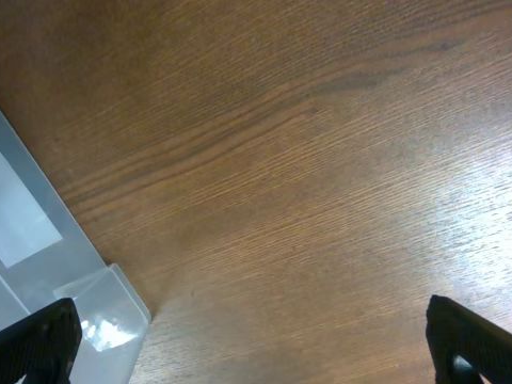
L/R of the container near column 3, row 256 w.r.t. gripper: left
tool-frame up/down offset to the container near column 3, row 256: down: 11.4 cm
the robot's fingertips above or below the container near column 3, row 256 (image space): below
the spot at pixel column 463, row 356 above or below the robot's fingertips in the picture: below
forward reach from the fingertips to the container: 18.7 cm
